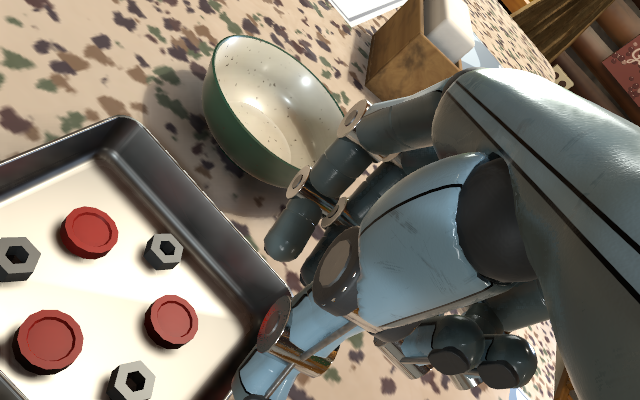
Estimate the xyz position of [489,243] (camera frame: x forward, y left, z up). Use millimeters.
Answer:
(103, -31, -8)

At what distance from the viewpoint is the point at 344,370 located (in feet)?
1.397

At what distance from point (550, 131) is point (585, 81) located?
2721 mm

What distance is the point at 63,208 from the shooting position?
33.8 centimetres

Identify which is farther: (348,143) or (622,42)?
(622,42)

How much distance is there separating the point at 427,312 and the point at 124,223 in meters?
0.280

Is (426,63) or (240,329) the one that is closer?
(240,329)

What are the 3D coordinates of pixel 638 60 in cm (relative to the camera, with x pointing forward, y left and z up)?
(236.3, -133.7, 58.6)

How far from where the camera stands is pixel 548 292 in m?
0.082

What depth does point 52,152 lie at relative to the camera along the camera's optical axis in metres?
0.321

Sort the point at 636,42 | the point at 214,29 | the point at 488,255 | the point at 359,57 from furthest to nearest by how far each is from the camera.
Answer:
the point at 636,42, the point at 359,57, the point at 214,29, the point at 488,255

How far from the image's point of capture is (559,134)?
0.317ft

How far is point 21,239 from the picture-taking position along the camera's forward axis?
0.977ft

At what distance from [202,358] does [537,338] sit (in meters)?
1.375

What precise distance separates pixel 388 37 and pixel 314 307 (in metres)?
0.688

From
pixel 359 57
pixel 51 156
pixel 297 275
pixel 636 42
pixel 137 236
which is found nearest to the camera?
pixel 51 156

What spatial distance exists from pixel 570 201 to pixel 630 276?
0.019 meters

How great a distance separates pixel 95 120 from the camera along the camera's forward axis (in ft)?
1.302

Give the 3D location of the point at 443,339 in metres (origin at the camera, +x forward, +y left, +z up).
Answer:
(0.150, -0.033, -0.037)

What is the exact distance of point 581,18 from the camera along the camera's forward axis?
2319 millimetres

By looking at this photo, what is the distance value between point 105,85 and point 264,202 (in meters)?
0.153

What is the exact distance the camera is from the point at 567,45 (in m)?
2.375

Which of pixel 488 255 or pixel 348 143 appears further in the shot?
pixel 348 143
